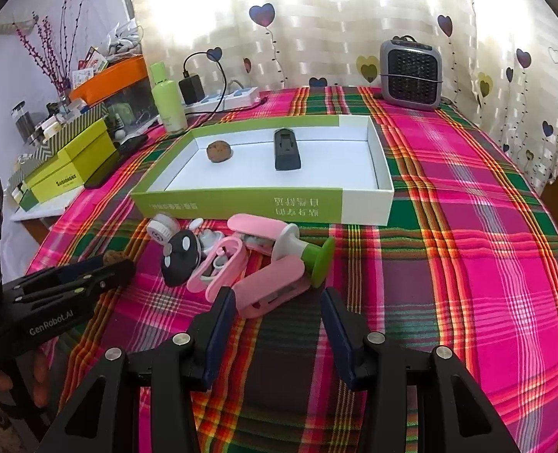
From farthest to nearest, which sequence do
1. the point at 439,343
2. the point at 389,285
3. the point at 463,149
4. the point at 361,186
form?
the point at 463,149 > the point at 361,186 > the point at 389,285 > the point at 439,343

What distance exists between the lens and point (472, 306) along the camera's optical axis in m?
0.112

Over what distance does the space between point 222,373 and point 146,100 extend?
728 millimetres

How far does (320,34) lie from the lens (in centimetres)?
42.2

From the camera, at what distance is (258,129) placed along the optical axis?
11.24 inches

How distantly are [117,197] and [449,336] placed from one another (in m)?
0.398

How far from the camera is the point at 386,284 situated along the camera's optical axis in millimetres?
141

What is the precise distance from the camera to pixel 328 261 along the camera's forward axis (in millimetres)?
137

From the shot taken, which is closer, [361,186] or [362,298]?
[362,298]

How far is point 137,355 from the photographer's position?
0.217 feet

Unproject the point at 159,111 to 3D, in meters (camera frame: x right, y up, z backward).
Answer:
(-0.229, 0.223, -0.376)

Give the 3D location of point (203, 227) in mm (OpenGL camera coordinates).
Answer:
(-67, -1, -206)

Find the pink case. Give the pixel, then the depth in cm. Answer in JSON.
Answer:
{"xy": [268, 287], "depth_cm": 13.1}

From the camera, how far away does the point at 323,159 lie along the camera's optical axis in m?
0.249

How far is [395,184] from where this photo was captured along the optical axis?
20.7 cm

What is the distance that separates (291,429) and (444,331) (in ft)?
0.345

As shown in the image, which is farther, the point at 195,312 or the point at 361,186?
the point at 361,186

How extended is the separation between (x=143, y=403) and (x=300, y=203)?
0.182 metres
